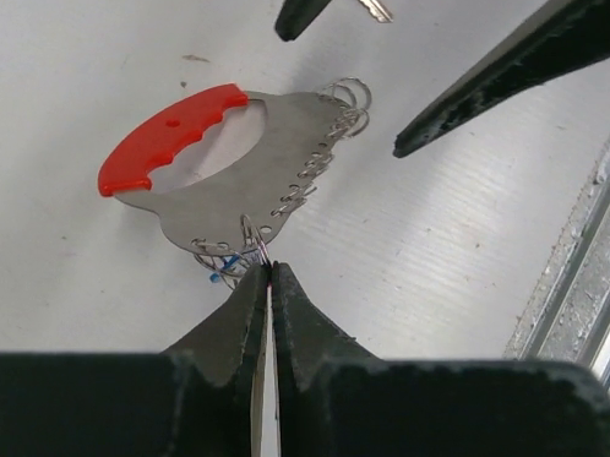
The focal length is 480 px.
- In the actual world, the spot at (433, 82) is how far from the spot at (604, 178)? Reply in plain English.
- It's about 11.4 cm.
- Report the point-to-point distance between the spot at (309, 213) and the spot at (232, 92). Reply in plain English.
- Best guess: 8.0 cm.
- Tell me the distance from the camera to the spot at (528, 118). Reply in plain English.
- 28.2 cm from the camera.
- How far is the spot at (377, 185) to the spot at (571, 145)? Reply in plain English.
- Straight line: 11.4 cm.
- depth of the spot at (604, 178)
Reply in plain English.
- Somewhere near 28.6 cm.
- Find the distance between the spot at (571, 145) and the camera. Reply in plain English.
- I'd estimate 28.3 cm.
